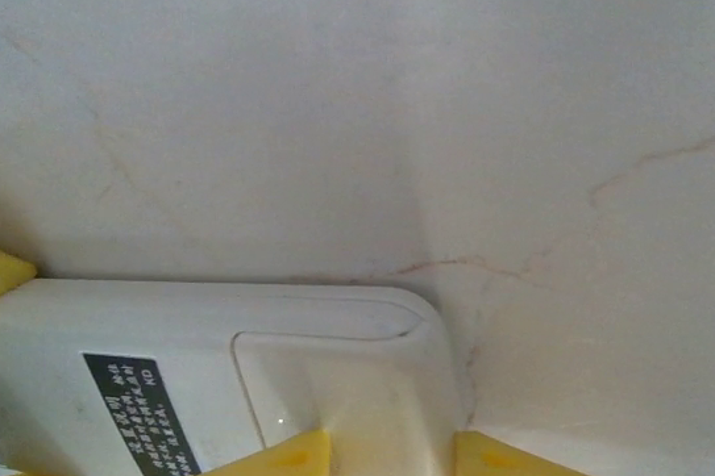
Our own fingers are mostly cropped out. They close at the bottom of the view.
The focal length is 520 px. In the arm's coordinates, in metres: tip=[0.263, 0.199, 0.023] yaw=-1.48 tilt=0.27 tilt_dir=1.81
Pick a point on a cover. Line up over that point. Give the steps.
Cover: at (352, 408)
Going straight down, the gripper lands at: (398, 457)
Gap right in the image ≈ -0.007 m
Gap up in the image ≈ 0.014 m
Image right, in the arm's axes = (cos(yaw), sin(yaw)) = (cos(-1.48), sin(-1.48)) = (0.091, -0.996)
Image up, in the arm's axes = (-sin(yaw), cos(yaw)) = (0.996, 0.091)
Move = gap right * image right + gap up * image up = -0.007 * (0.091, -0.996) + 0.014 * (0.996, 0.091) = (0.013, 0.008) m
Target = tip + move = (0.263, 0.199) + (0.013, 0.008) = (0.276, 0.207) m
Length of the move = sqrt(0.013^2 + 0.008^2) = 0.015 m
Lined up to begin with (within 0.02 m)? 0.015 < 0.02, so yes
